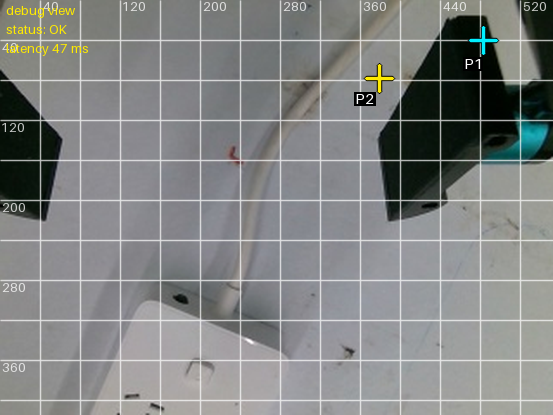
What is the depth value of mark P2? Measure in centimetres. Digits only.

21.8

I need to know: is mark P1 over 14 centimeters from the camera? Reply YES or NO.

NO.

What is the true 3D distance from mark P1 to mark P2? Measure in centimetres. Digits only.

15.6

